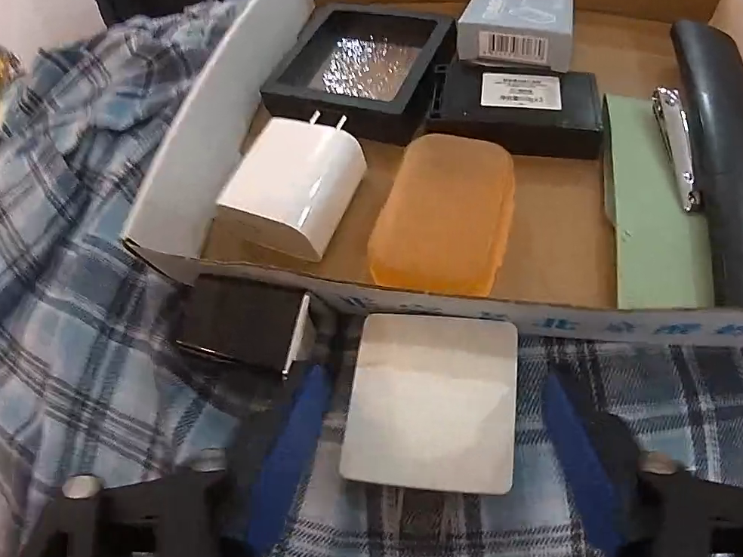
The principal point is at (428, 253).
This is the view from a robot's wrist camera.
> Give me the signed offset of the white charger from the camera along each of the axes x right, y down, z forward, in centimetres.
(-4.4, -2.0, 14.8)
> Taking the camera as the origin, where is the green card? Express it as x, y, z in centimetres along x right, y down, z forward.
(7.9, -1.2, 15.0)
> Give three numbers, x, y, z, in centimetres: the position of the long dark curved bar relative to the camera, with axes x right, y down, z forward.
(11.2, -3.0, 14.3)
